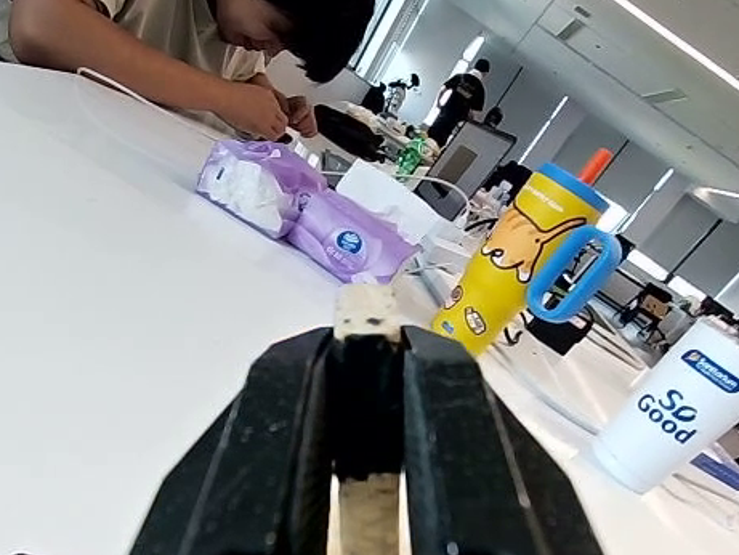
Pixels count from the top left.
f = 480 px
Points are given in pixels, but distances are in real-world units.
Q: distance between the spot at pixel [117, 161] and the spot at pixel [164, 307]? Answer: Roughly 0.220 m in a straight line.
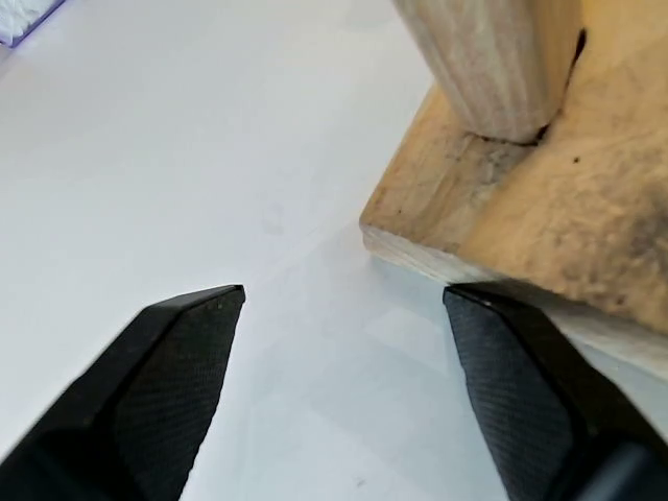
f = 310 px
Q: distance between the spot at pixel [579, 132] and the spot at pixel [599, 225]? Answer: Roughly 0.026 m in a straight line.
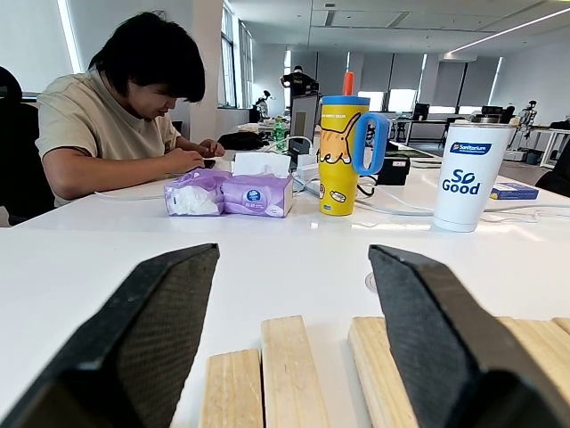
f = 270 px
Q: distance between the spot at pixel [441, 234] and the spot at pixel [459, 285]? Answer: Roughly 0.433 m in a straight line.
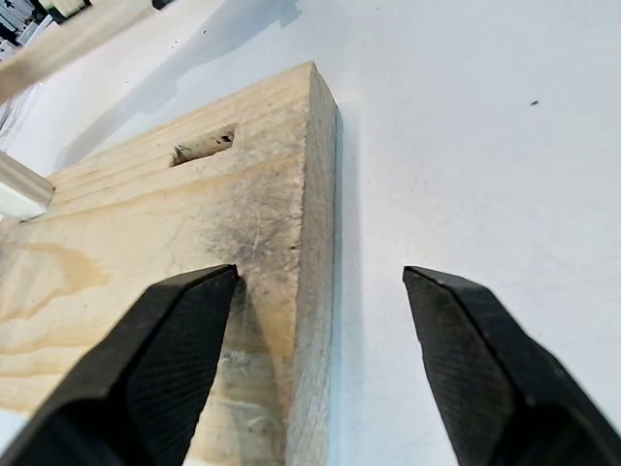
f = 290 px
Q: distance between the spot at pixel [189, 152] and the spot at pixel [322, 388]? Answer: Roughly 0.122 m in a straight line.
